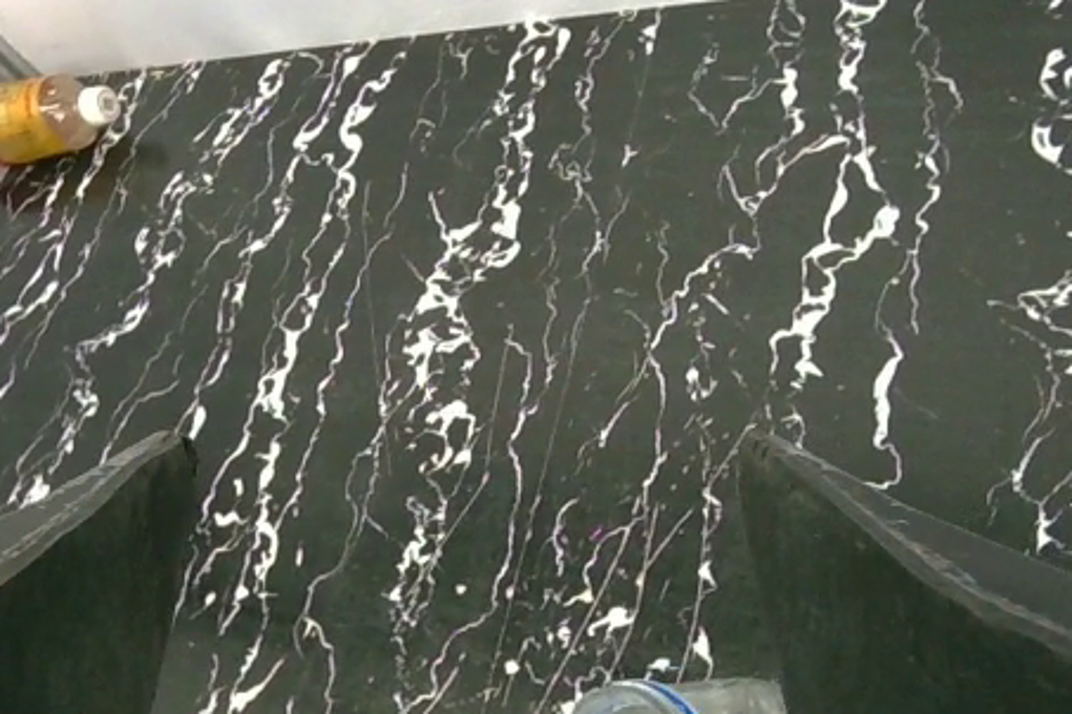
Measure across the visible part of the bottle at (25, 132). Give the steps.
Actual span ~ 6.6 cm
Edges: (18, 83), (30, 160)
Span in the image = sqrt((30 - 18)**2 + (160 - 83)**2) = 78 px
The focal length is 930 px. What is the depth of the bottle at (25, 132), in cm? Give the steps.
Distance from the camera = focal length * actual span / span in the image = 930 * 6.6 / 78 = 78.7 cm
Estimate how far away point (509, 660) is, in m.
0.446
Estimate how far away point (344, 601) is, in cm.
49.6
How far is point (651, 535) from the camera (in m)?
0.451
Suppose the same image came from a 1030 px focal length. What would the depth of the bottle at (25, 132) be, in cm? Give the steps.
Distance from the camera = focal length * actual span / span in the image = 1030 * 6.6 / 78 = 87.2 cm
